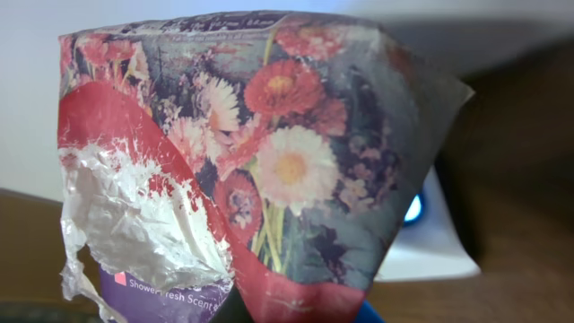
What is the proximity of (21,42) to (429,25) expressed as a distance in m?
0.368

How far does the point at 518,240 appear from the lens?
0.195 meters

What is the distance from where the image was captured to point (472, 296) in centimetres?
20.0

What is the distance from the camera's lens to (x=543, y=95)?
21.8 cm

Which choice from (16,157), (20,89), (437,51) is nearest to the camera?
(437,51)

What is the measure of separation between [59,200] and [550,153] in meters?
0.936

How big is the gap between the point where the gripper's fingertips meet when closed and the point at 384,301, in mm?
186

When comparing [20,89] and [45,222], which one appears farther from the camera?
[45,222]

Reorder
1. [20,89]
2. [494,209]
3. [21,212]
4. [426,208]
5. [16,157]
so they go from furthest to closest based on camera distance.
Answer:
[21,212] > [16,157] > [20,89] > [494,209] > [426,208]

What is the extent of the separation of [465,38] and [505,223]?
142 millimetres

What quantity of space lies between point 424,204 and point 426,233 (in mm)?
18

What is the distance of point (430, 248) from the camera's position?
176 millimetres

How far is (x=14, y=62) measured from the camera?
0.303m

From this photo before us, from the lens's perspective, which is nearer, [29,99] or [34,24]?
[34,24]

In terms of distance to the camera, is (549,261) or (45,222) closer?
(549,261)

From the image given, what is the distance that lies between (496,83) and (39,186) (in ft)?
2.797

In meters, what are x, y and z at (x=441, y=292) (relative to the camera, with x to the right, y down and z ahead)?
(0.117, 0.098, 0.214)

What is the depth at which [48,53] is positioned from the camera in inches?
11.34

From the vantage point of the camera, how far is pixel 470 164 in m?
0.234

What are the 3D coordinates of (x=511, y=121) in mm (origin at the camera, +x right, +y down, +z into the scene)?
(178, -30, 226)

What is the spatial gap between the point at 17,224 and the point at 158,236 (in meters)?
0.829

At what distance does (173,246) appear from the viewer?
0.104 meters

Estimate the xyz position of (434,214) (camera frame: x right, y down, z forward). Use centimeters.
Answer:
(9.1, 3.3, 17.6)

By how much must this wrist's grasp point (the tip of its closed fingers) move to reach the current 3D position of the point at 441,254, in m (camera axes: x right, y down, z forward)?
(0.095, 0.022, 0.080)

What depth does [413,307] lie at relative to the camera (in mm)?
223

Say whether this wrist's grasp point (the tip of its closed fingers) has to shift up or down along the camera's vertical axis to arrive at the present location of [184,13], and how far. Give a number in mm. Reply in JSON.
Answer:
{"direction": "up", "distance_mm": 153}

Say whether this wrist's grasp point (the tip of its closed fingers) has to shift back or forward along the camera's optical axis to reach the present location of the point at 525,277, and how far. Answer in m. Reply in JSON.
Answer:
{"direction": "forward", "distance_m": 0.091}
